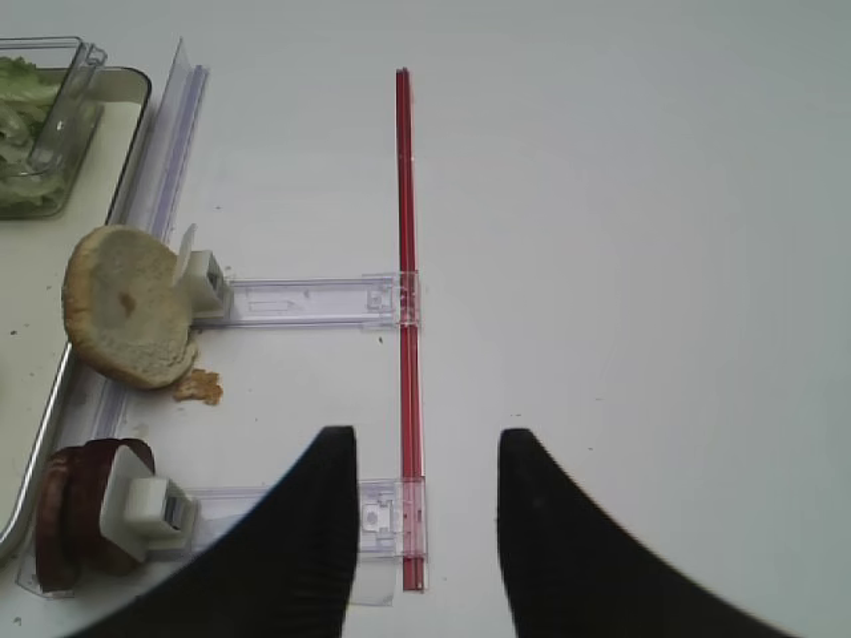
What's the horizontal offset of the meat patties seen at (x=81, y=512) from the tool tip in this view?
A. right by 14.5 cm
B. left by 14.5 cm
B
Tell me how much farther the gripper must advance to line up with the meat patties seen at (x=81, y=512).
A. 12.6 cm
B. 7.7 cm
A
